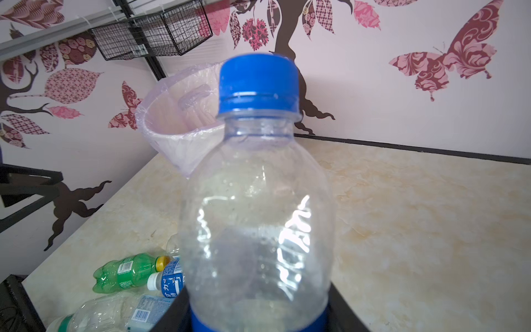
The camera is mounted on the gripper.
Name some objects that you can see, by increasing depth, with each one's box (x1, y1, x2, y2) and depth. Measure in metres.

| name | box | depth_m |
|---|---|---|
| green plastic bottle | [93, 253, 171, 294] | 0.393 |
| trash bin | [136, 63, 224, 178] | 0.400 |
| black wire basket | [90, 0, 212, 60] | 0.634 |

